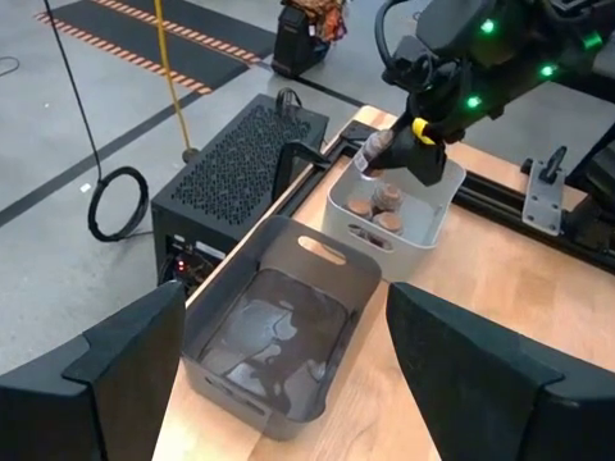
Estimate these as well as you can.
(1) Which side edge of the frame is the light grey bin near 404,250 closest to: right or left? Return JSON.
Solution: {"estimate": "right"}
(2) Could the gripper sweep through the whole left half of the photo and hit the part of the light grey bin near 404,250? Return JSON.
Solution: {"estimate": "no"}
